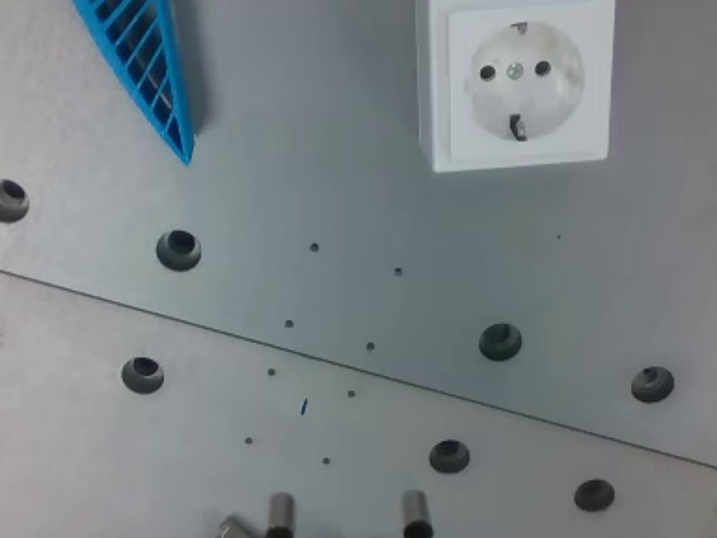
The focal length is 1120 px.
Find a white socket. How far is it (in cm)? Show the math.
Location: (514, 34)
Edges: (419, 66), (611, 60)
Size in pixels = sqrt((611 - 419)**2 + (66 - 60)**2) = 192 px
Actual size ~ 6.4 cm
Distance from the camera = focal length * actual size / size in pixels = 1120 * 6.4 / 192 = 37.3 cm
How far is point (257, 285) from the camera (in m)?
0.47
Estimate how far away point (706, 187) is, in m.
0.45
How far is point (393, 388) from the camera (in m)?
0.49
